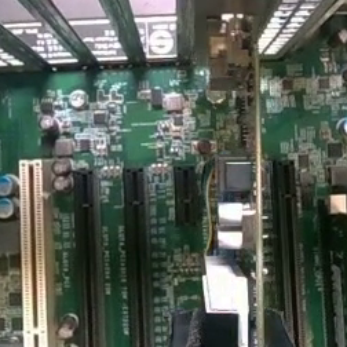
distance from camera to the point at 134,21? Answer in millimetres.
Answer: Roughly 167 millimetres from the viewpoint.
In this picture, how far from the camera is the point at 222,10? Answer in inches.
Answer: The depth is 5.8 inches.
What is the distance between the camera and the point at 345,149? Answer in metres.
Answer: Roughly 0.230 metres.
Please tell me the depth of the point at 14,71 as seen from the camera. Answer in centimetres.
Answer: 22.9 centimetres from the camera.
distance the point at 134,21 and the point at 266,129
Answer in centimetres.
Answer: About 8.7 centimetres apart.
